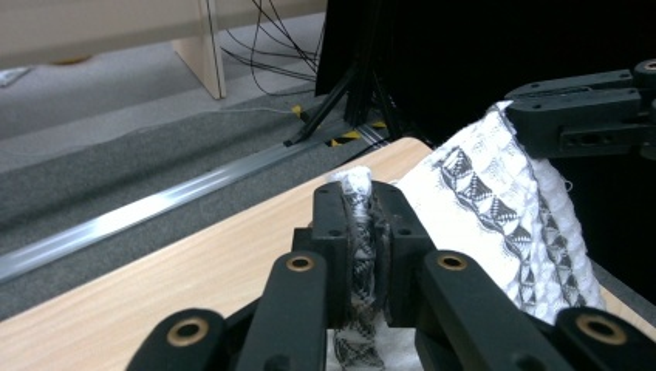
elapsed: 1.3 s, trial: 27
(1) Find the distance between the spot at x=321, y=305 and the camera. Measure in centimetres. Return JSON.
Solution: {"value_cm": 5.9}
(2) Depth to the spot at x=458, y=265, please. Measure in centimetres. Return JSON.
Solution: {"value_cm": 6.9}
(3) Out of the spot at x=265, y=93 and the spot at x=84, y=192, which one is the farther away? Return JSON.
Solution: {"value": "spot at x=265, y=93"}
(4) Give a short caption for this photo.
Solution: Robot grippers holding a patterned cloth
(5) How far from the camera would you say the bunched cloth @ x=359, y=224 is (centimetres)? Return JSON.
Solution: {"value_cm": 9.4}
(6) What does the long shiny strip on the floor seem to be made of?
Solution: It seems to be made of metal.
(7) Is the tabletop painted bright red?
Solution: No, the tabletop is a light wood colour.
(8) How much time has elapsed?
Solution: The elapsed time is 1.3 s.
